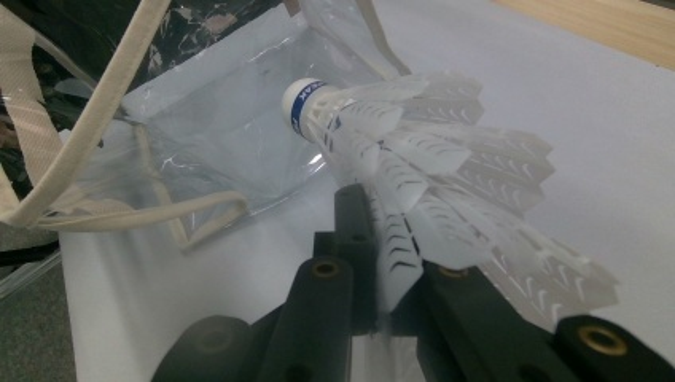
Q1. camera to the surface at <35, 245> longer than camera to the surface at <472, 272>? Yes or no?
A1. Yes.

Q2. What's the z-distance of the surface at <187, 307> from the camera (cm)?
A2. 25.9cm.

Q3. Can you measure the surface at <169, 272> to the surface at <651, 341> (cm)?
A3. 31.8cm.

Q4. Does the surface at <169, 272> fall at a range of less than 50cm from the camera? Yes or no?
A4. Yes.

